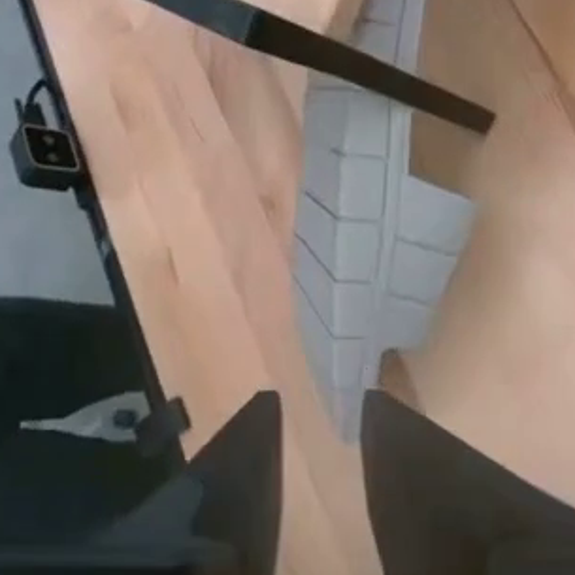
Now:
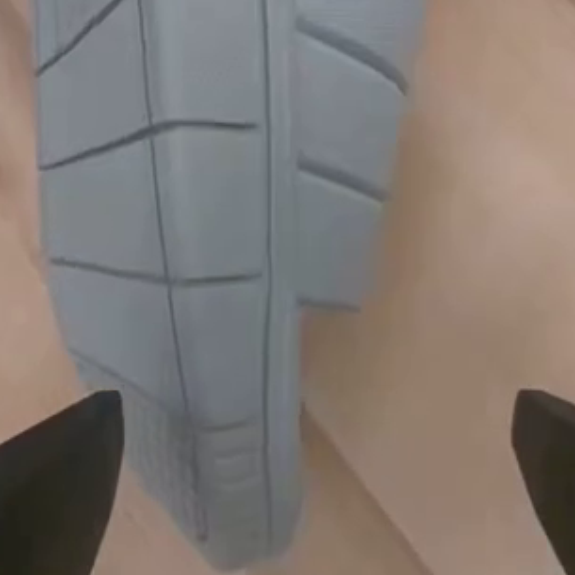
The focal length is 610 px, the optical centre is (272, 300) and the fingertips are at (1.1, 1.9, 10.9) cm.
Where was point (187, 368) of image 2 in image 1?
[338, 365]
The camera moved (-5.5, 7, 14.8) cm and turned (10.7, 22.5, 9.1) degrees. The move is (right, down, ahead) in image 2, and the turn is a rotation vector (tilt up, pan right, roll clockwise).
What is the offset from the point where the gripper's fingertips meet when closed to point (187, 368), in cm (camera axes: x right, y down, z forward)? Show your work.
In image 1: (338, 365)
Lens distortion: small
With the camera's turn undone = (338, 365) rotated by (-10.7, -22.5, -9.1) degrees = (112, 497)
Disparity in y = 497 - 368 = 129 px
Pixels from centre = 497 - 300 = 197 px
Depth = (focal length × move down - pixels from centre × move ahead) / disparity = (610 × 7 - 197 × 14.8) / 129 = (4270 - 2915.6) / 129 = 1354.4 / 129 = 10.5 cm
Right of the camera = (x - centre x) × depth / focal length = (187 - 272) × 10.5 / 610 = -1.5 cm
Down from the camera = (y - centre y) × depth / focal length = (368 - 300) × 10.5 / 610 = 1.2 cm
Offset = (right, down, depth) - fingertips = (-1.5, 1.2, 10.5) - (1.1, 1.9, 10.9) = (-2.6, -0.7, -0.4) cm
Between the fingers? maybe
